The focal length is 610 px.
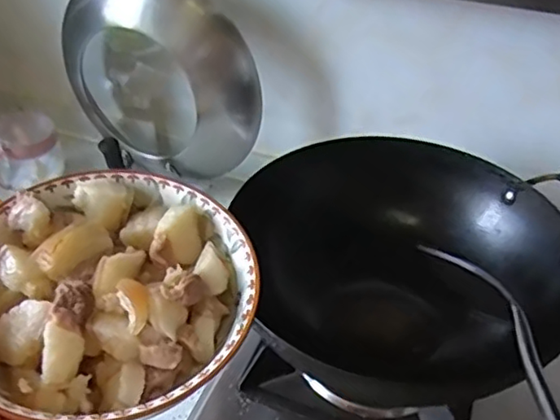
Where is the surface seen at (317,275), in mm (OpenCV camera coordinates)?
(41, 72, 675)

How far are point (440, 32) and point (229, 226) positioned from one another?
467 mm

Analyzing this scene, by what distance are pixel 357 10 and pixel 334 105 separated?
13.3 centimetres

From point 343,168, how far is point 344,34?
0.202m

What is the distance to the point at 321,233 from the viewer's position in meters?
0.674

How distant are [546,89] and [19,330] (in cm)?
61.7

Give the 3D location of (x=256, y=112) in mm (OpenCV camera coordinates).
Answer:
(-32, -130, 815)

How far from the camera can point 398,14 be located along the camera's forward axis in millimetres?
729

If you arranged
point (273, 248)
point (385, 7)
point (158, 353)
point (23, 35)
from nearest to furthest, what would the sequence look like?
1. point (158, 353)
2. point (273, 248)
3. point (385, 7)
4. point (23, 35)

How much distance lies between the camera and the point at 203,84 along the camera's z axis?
2.685 ft

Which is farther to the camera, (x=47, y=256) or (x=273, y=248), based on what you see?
(x=273, y=248)

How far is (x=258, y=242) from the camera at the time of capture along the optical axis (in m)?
0.612

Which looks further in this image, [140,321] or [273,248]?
[273,248]

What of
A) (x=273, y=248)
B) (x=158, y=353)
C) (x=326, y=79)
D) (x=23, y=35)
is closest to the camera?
(x=158, y=353)

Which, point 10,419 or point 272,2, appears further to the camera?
point 272,2

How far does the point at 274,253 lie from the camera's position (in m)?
0.625

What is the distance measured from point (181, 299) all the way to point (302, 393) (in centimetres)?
34.0

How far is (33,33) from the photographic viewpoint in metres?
0.986

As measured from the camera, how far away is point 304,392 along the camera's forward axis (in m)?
0.638

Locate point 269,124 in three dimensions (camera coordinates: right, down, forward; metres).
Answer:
(-0.016, -0.124, 0.875)

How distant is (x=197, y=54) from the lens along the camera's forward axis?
2.692 feet

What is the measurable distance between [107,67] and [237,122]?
0.273 metres

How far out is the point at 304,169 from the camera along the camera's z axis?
649mm
